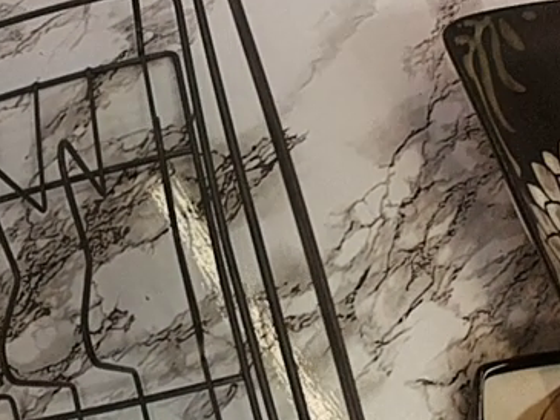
The camera depth at the spot at column 233, row 62 is 0.270 m.
The real-world distance between the spot at column 103, row 16 and the spot at column 192, row 150 is approximately 0.103 m.
The nearer to the camera, of the spot at column 457, row 166 and the spot at column 554, row 411, is the spot at column 554, row 411.
The real-world distance between the spot at column 129, row 36 and the spot at column 534, row 118 is approximately 0.216 m.
